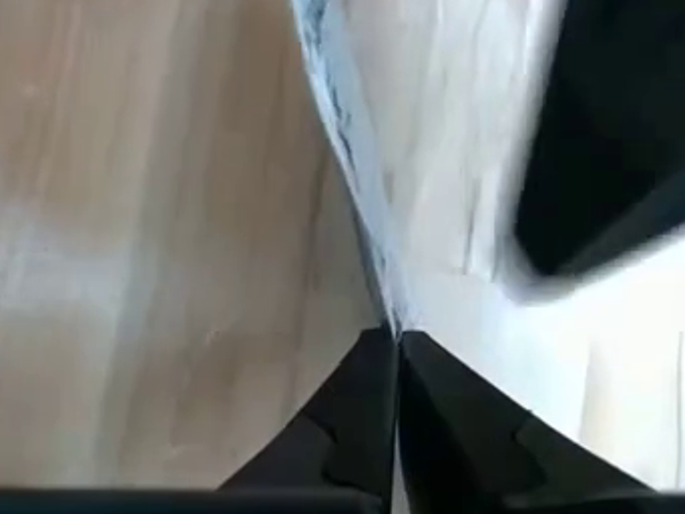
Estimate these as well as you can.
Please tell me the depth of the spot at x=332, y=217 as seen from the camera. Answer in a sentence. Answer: The spot at x=332, y=217 lies at roughly 13 cm from the camera.
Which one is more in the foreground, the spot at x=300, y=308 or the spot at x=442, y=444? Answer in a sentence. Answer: Between the spot at x=300, y=308 and the spot at x=442, y=444, the lens is nearest to the spot at x=442, y=444.
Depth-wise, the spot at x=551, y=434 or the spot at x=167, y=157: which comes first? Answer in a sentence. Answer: Measured from the camera, the closer of the spot at x=551, y=434 and the spot at x=167, y=157 is the spot at x=551, y=434.
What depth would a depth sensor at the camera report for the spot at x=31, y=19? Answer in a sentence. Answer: The depth of the spot at x=31, y=19 is 9 cm.
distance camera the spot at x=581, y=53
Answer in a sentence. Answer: In this image, the depth of the spot at x=581, y=53 is roughly 9 cm.
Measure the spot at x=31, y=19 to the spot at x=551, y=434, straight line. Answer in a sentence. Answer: A string stretched from the spot at x=31, y=19 to the spot at x=551, y=434 would measure 9 cm.
